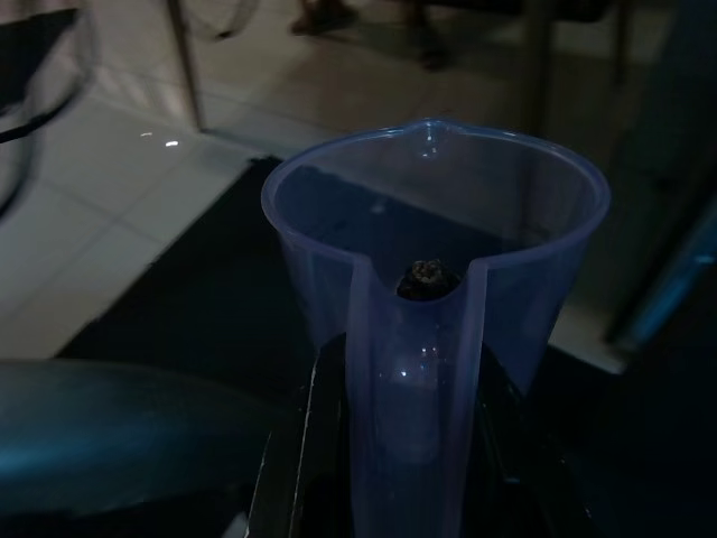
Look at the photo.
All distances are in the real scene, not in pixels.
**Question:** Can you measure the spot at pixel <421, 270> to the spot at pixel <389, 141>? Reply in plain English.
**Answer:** 57 mm

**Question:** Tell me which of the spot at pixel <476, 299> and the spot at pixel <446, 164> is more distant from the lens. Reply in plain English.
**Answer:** Probably the spot at pixel <446, 164>.

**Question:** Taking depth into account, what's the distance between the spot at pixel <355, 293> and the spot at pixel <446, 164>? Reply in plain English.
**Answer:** My estimate is 98 mm.

